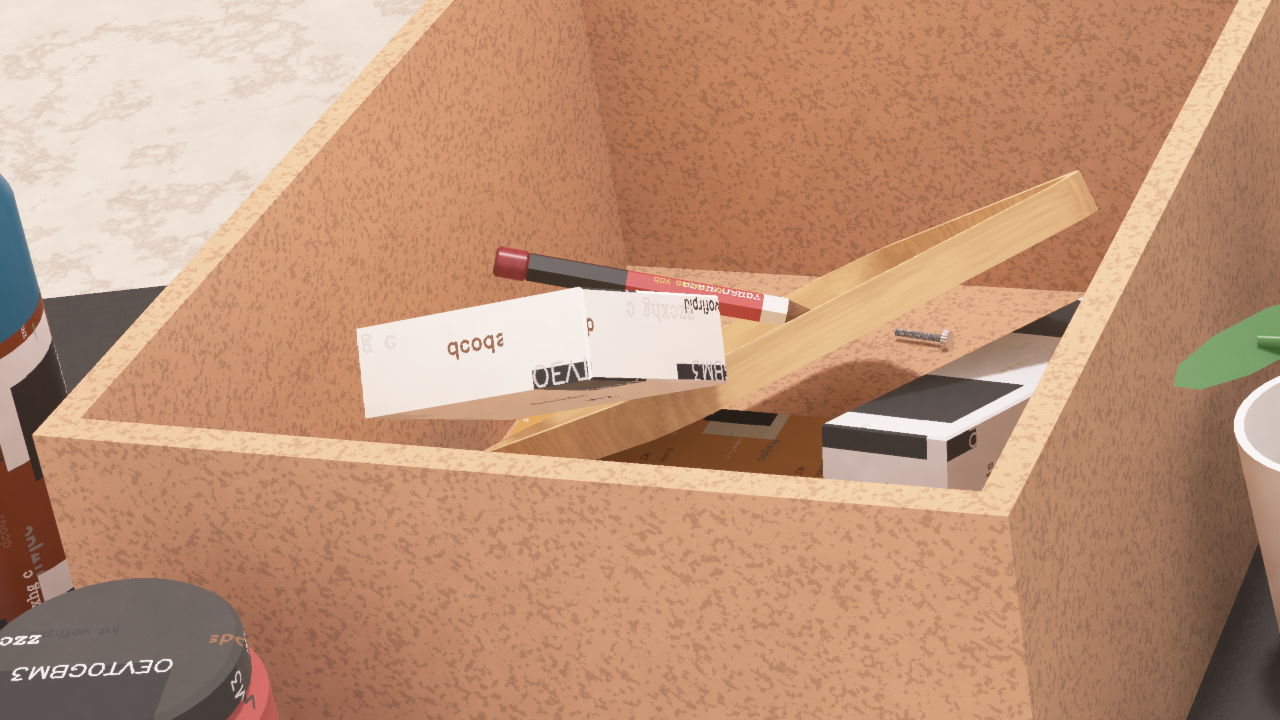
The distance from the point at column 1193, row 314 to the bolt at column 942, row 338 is 24cm.
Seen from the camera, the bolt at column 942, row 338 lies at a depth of 138cm.
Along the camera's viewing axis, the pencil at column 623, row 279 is 127cm out.
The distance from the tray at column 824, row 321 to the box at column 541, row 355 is 12cm.
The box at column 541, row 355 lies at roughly 108cm from the camera.
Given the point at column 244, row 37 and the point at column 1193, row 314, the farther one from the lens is the point at column 244, row 37.
